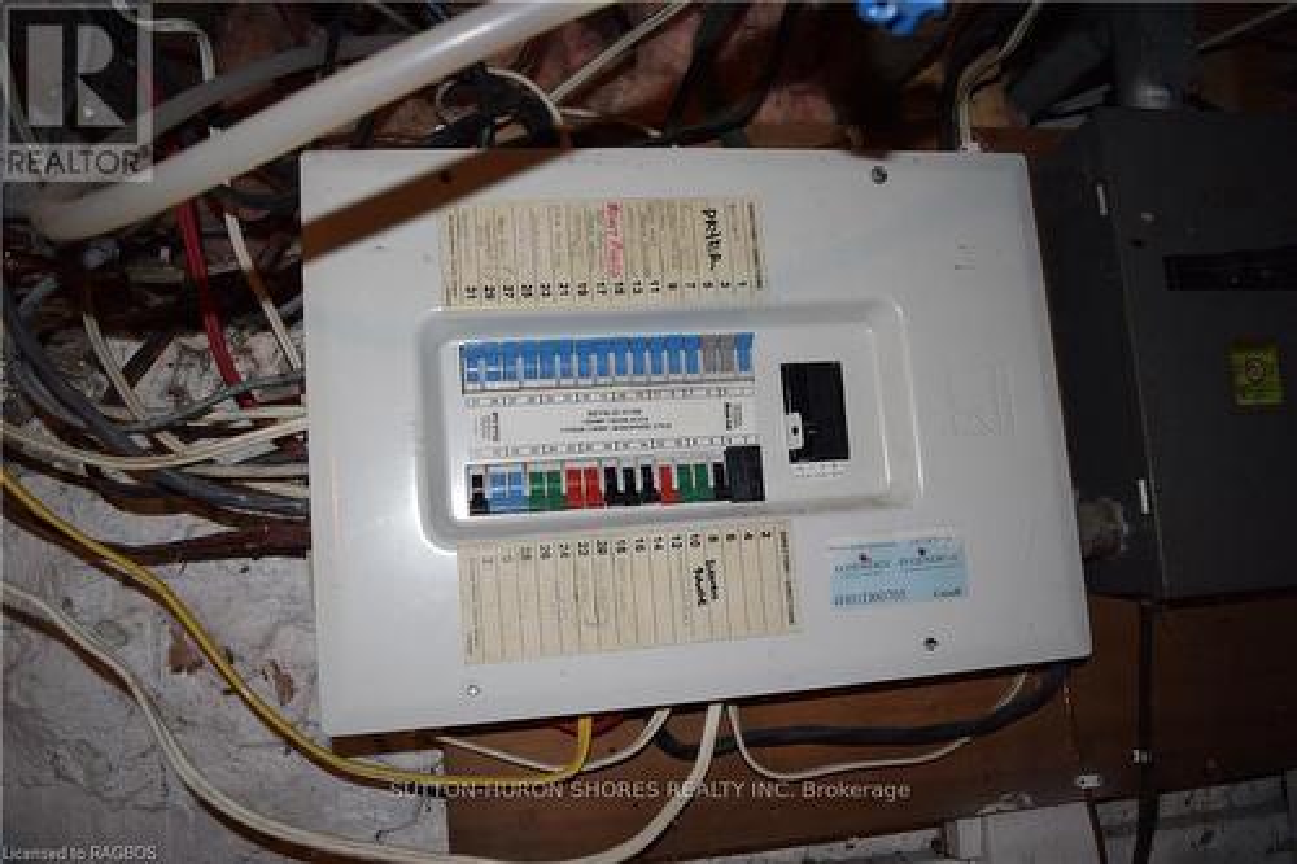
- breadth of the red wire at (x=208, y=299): 0.010 metres
